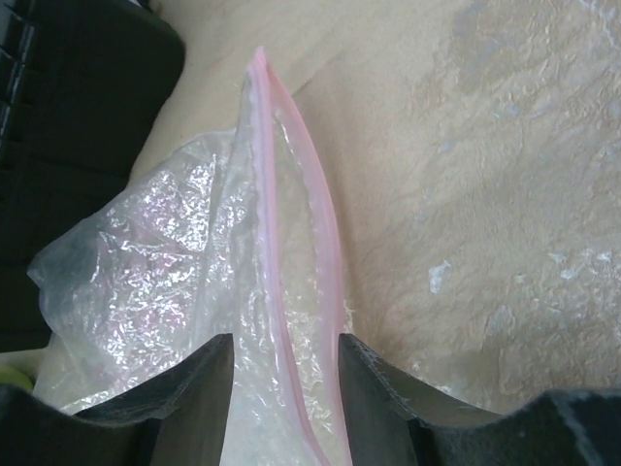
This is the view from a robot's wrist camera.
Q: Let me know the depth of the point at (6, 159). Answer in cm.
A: 28.4 cm
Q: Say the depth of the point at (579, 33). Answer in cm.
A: 14.6 cm
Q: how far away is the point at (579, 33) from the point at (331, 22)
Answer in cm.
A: 12.2 cm
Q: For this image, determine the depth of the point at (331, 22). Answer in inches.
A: 8.9 in
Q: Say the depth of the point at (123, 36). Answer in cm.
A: 28.7 cm
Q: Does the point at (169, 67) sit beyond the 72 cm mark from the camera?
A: no
